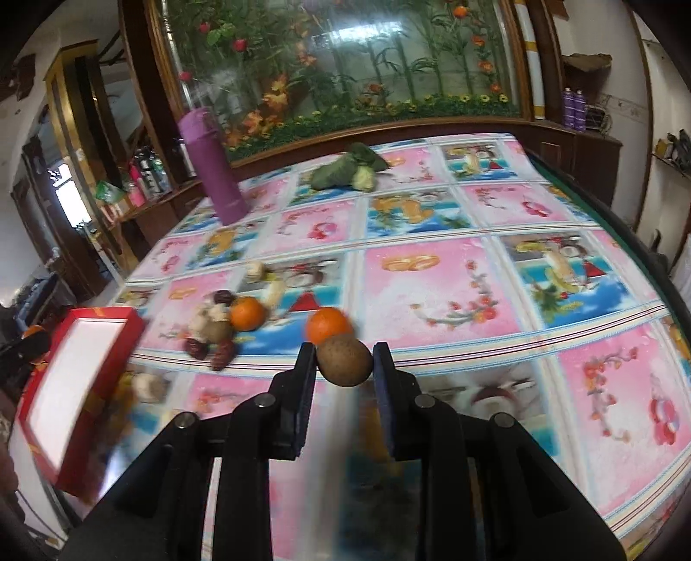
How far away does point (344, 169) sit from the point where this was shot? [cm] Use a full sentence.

The depth of point (344, 169) is 40.6cm.

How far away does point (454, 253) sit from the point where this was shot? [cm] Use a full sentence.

The depth of point (454, 253) is 24.4cm.

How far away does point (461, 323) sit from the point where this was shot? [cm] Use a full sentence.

The depth of point (461, 323) is 18.4cm.

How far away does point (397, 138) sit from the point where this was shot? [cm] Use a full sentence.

The depth of point (397, 138) is 108.4cm.

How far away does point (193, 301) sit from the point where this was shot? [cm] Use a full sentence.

The depth of point (193, 301) is 29.0cm.

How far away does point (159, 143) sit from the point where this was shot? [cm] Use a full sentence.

The depth of point (159, 143) is 115.9cm.

